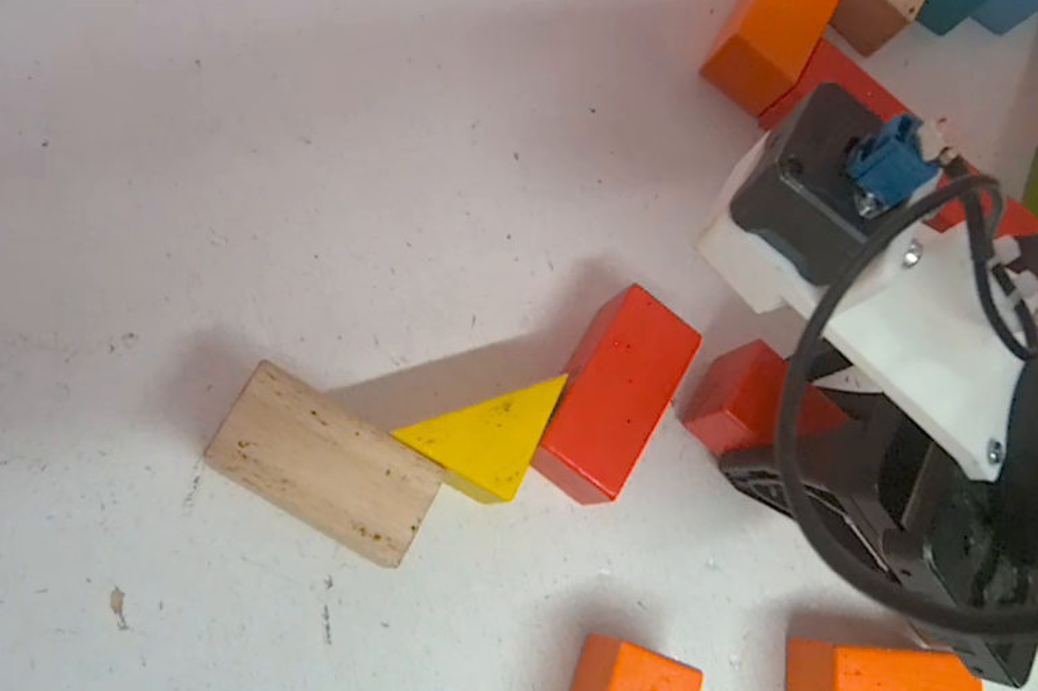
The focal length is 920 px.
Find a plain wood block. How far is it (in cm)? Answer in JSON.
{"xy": [297, 448], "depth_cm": 24.8}
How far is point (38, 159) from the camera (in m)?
0.27
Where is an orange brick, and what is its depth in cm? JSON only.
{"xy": [788, 4], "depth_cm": 34.1}
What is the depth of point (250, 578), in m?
0.26
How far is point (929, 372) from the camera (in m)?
0.22
